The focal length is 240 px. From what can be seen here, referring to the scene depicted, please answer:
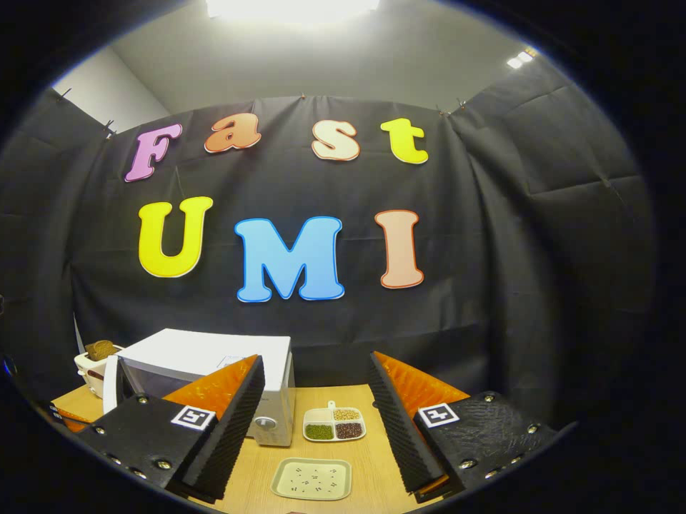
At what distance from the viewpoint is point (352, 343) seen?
712 millimetres

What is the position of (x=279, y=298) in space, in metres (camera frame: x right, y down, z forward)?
(-0.199, 0.149, 0.697)

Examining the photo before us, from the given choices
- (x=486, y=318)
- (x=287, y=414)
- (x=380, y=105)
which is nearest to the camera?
(x=287, y=414)

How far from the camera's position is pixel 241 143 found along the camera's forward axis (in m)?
0.701

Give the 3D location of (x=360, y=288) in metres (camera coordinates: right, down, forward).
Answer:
(0.059, 0.117, 0.741)

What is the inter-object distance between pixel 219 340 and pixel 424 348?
2.234ft

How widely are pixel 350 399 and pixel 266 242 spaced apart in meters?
0.644

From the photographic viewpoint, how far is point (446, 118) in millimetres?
881

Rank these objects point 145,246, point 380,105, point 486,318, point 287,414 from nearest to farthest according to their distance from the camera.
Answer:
point 287,414 < point 145,246 < point 486,318 < point 380,105

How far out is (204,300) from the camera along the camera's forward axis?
0.637 metres

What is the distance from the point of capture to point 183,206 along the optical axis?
62.4cm

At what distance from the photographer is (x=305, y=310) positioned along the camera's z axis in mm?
706

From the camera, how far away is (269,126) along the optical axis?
0.744m

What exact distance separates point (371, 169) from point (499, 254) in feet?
1.964

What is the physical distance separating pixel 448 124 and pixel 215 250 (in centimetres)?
122.8

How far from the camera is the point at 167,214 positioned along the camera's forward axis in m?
0.607

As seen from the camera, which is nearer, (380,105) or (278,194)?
(278,194)

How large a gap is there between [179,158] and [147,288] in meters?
0.575

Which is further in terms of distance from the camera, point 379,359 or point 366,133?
point 366,133

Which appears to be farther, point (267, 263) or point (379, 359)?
point (267, 263)

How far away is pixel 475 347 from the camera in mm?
730

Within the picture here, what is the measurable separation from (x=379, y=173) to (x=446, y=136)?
0.470 meters

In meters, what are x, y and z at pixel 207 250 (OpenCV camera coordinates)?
(-0.443, -0.028, 0.658)
